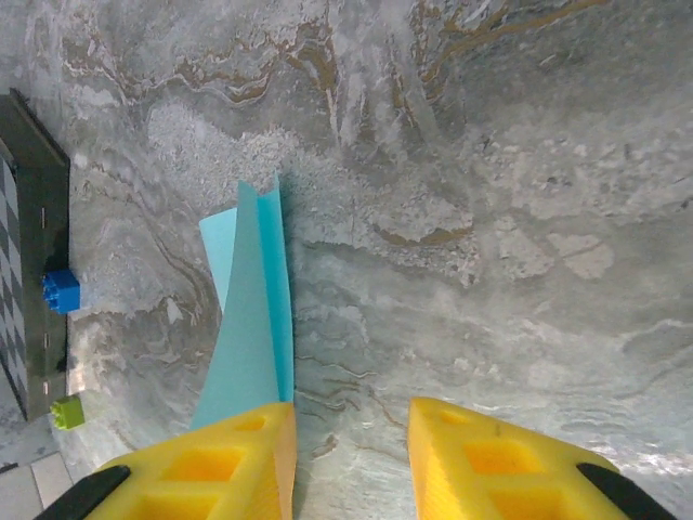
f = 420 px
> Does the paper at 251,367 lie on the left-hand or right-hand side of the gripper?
Left.
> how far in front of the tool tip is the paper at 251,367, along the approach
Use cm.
About 8.0 cm.
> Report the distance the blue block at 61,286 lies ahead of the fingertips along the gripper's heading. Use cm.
About 29.5 cm.
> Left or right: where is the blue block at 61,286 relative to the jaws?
Left.
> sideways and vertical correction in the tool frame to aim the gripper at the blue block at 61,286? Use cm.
28.3 cm to the left, 12.8 cm down.
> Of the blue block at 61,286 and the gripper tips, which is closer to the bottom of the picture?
The gripper tips.
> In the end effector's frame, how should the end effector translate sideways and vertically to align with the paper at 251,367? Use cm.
4.3 cm to the left, 5.1 cm down.
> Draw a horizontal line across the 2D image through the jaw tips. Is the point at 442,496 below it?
Yes.
